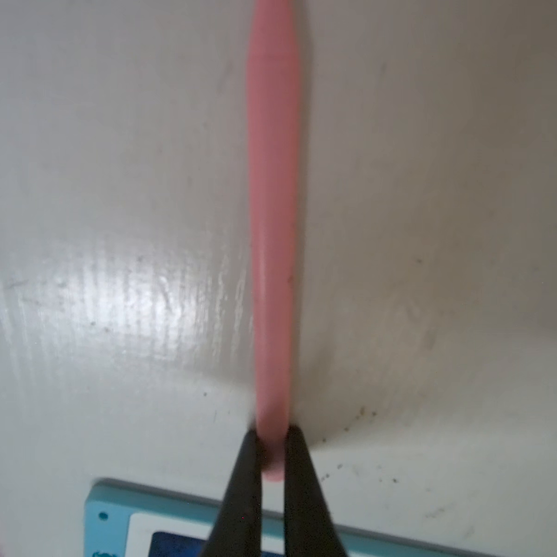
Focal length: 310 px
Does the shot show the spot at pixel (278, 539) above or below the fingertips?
below
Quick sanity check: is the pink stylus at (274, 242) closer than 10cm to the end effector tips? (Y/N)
Y
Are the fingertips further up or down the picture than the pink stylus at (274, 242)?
down
